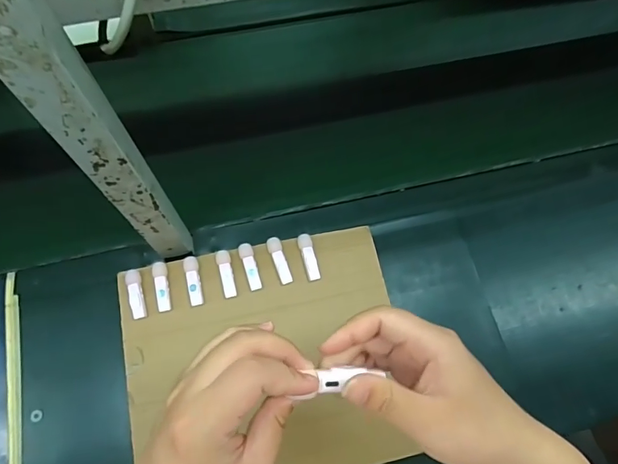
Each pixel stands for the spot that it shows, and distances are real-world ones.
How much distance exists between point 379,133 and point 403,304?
346mm

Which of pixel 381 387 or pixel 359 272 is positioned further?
pixel 359 272

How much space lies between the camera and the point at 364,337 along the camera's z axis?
10.43 inches

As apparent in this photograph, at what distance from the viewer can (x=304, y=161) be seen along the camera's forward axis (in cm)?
83.8

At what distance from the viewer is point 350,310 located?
0.578 metres

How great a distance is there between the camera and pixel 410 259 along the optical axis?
0.681 metres

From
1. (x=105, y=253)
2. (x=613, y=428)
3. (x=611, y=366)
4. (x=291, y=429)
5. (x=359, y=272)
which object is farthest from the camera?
(x=613, y=428)

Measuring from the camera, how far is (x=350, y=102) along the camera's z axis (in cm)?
82.2

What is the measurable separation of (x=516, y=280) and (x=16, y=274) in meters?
0.749

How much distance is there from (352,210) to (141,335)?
373 mm

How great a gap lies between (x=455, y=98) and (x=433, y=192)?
0.725 feet

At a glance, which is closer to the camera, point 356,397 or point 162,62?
point 356,397

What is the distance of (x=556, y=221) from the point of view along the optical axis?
0.729m

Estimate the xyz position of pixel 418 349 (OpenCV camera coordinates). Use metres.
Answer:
(0.064, 0.069, 0.253)

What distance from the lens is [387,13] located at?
0.774 metres

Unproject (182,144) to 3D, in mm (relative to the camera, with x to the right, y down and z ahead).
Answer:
(-231, -161, 789)

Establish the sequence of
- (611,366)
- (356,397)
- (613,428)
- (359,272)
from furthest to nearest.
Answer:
(613,428), (611,366), (359,272), (356,397)

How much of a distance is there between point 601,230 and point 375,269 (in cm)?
42.2

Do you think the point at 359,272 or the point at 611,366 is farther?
the point at 611,366

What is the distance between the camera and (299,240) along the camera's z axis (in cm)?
59.1

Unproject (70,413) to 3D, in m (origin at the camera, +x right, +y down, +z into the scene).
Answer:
(-0.337, 0.257, 0.608)

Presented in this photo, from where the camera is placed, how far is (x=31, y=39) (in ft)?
0.816

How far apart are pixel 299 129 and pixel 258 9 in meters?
0.254
